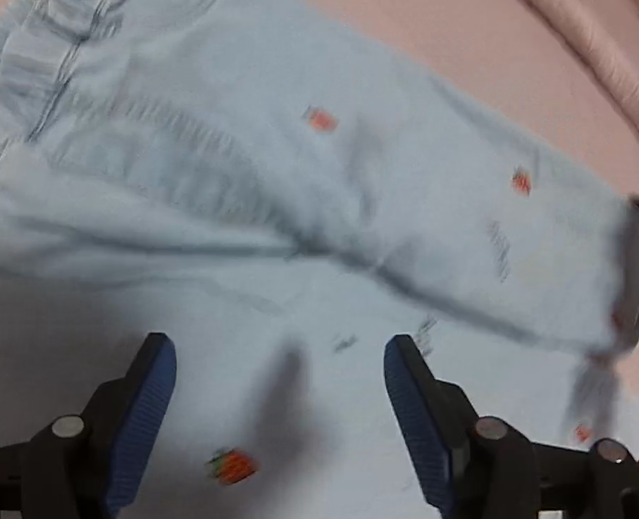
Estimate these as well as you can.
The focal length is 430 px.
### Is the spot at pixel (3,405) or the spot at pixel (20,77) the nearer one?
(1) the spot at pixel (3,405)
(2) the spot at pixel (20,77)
(1)

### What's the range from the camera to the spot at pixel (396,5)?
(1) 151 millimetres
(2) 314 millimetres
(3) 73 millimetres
(2)

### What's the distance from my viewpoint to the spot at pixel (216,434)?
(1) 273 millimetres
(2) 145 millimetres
(2)

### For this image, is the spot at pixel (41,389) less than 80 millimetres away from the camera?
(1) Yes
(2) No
(2)

